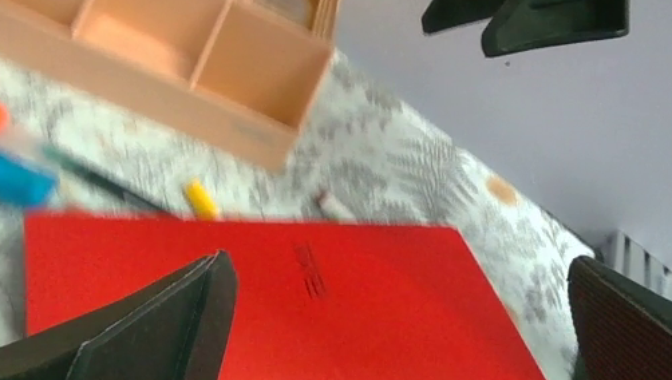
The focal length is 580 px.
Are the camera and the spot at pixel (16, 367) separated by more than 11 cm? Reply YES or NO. NO
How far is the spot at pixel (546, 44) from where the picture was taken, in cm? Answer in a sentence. The spot at pixel (546, 44) has a depth from the camera of 30.5 cm.
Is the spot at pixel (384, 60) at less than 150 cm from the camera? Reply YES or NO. YES
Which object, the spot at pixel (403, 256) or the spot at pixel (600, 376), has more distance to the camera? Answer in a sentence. Of the spot at pixel (403, 256) and the spot at pixel (600, 376), the camera is farther from the spot at pixel (403, 256).
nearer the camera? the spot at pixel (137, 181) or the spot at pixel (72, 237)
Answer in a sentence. Comparing the spot at pixel (137, 181) with the spot at pixel (72, 237), the nearer to the camera is the spot at pixel (72, 237).
